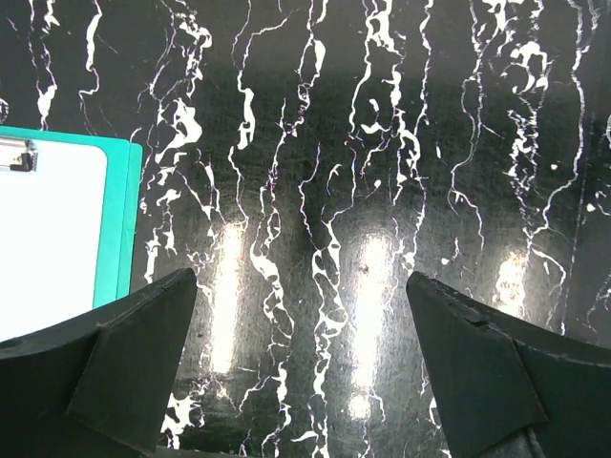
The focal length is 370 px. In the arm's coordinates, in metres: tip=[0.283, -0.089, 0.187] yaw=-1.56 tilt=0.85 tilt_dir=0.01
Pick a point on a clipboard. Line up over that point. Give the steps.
Clipboard: pixel (49, 239)
Going straight down, the gripper lands at: (303, 251)
Offset right in the picture ≈ -0.222 m
Offset up in the picture ≈ 0.007 m
Picture right, in the arm's axes = (cos(yaw), sin(yaw)) = (cos(-1.56), sin(-1.56)) = (0.011, -1.000)
Picture up, in the arm's axes = (-sin(yaw), cos(yaw)) = (1.000, 0.011)
Move = offset right × picture right + offset up × picture up = -0.222 × (0.011, -1.000) + 0.007 × (1.000, 0.011) = (0.005, 0.222) m
Target = tip + move = (0.283, -0.089) + (0.005, 0.222) = (0.288, 0.133) m
Length of the move = √(0.005² + 0.222²) = 0.222 m
Lined up before moving (within 0.02 m)? 0.222 ≥ 0.02, so no
